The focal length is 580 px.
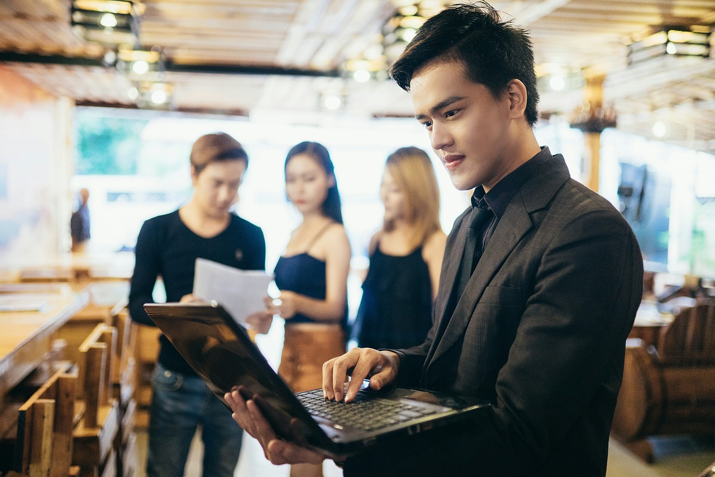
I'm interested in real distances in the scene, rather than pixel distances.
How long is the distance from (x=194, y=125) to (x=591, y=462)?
9622mm

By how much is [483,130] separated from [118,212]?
9.66m

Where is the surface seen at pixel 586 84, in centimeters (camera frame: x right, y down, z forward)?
(247, -166, 625)

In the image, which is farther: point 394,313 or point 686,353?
point 686,353

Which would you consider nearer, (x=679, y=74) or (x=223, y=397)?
(x=223, y=397)

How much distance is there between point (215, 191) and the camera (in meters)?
2.25

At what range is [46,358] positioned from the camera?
2947 millimetres

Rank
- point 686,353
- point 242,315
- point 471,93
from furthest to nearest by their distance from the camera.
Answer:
point 686,353 → point 242,315 → point 471,93

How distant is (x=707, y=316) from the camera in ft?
12.6

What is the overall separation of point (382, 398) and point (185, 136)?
953 centimetres

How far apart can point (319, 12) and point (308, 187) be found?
2858 mm

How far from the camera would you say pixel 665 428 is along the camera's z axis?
3.84 metres

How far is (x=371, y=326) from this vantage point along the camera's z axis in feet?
7.90

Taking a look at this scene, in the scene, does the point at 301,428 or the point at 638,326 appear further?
the point at 638,326

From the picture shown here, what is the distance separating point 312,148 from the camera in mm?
2350

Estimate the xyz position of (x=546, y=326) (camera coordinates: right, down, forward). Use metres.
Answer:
(0.29, 0.13, 0.89)

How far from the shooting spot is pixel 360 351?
1147mm

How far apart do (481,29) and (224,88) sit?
7.20 meters

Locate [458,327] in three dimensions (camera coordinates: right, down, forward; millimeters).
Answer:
(184, 163, 1059)

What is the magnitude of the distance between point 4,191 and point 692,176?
764cm

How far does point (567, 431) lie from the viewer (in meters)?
0.96

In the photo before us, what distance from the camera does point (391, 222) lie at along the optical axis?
8.32 ft

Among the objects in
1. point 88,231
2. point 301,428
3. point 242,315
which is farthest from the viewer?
point 88,231
